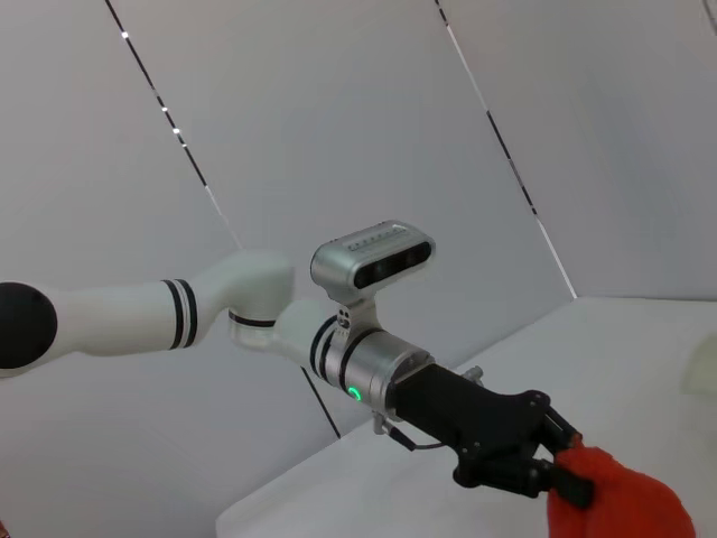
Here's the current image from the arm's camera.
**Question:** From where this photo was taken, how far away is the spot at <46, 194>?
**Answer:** 33.4 inches

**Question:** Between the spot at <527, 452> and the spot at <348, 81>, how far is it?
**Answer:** 25.7 inches

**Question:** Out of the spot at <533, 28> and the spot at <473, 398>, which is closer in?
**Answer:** The spot at <473, 398>

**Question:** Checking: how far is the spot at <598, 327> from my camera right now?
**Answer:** 34.0 inches

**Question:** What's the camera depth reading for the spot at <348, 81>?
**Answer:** 37.3 inches

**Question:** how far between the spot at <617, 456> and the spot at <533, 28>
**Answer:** 20.3 inches

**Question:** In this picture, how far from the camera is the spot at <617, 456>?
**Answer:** 22.0 inches

